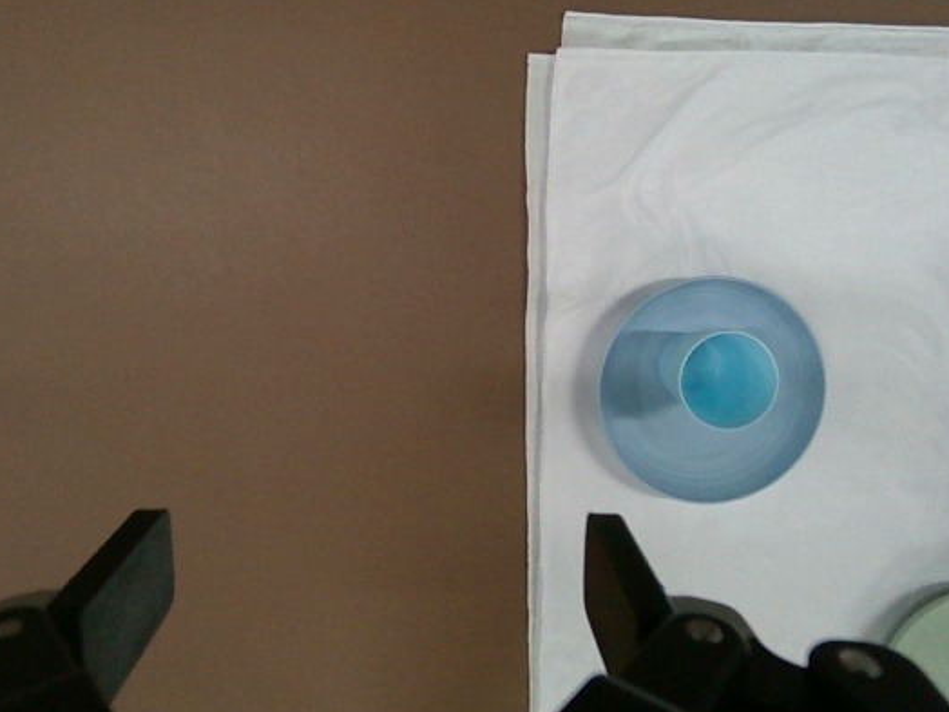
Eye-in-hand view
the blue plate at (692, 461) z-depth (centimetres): 61.6
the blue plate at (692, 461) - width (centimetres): 19.9
